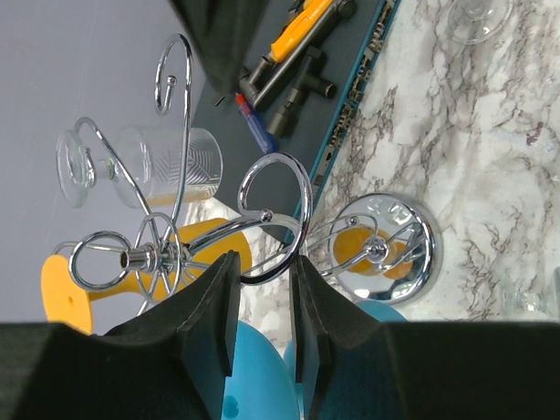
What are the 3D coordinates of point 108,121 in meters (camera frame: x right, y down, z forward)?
(-0.271, -0.139, 0.563)

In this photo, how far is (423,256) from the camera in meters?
0.41

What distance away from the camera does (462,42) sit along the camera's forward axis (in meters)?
0.42

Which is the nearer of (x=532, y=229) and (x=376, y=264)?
(x=532, y=229)

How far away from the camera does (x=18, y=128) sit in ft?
1.58

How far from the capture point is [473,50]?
411mm

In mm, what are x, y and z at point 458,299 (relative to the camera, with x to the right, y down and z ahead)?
(204, 102, 402)

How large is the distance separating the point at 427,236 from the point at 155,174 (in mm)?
312

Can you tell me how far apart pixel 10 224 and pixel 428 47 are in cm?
61.9

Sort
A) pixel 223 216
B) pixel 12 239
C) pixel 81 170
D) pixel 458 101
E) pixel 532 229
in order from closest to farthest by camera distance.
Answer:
pixel 81 170 → pixel 532 229 → pixel 458 101 → pixel 12 239 → pixel 223 216

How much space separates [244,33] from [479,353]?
21.4cm

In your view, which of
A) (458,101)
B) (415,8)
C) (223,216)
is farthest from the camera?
(223,216)

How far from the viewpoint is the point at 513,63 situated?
386 millimetres

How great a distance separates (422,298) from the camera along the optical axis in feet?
1.40

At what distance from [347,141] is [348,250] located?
0.500 feet

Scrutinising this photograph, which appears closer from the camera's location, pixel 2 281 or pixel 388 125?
pixel 388 125

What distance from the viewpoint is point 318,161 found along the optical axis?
1.590 feet

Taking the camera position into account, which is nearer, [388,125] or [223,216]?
[388,125]

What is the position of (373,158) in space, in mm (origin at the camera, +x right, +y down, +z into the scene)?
(125, -69, 479)

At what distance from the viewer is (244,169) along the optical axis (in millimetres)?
565

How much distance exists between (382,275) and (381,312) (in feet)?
0.62

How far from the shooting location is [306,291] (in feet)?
0.33

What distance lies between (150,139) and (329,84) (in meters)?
0.28
